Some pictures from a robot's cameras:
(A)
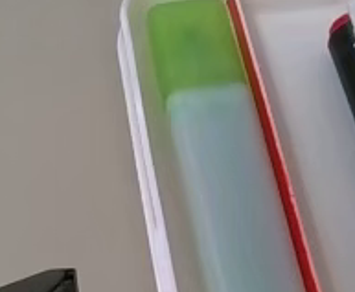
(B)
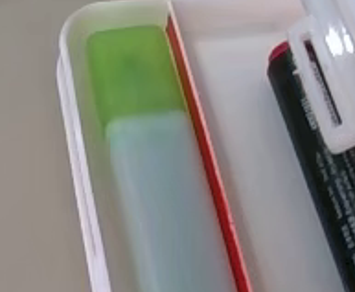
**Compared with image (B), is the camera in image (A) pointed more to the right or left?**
left

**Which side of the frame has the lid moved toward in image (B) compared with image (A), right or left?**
left

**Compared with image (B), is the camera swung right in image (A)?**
no

